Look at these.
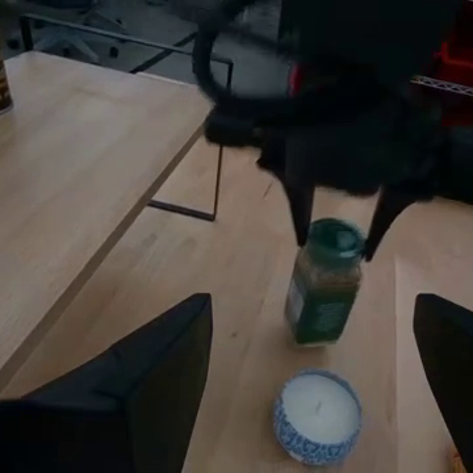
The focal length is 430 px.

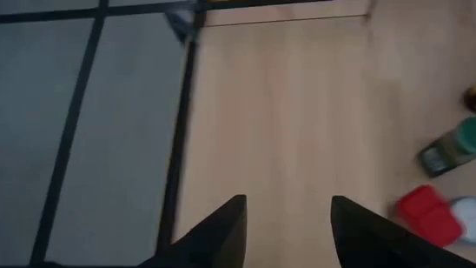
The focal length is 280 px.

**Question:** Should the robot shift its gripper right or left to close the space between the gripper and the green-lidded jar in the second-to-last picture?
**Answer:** right

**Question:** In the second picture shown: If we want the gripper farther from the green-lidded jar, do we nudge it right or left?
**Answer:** left

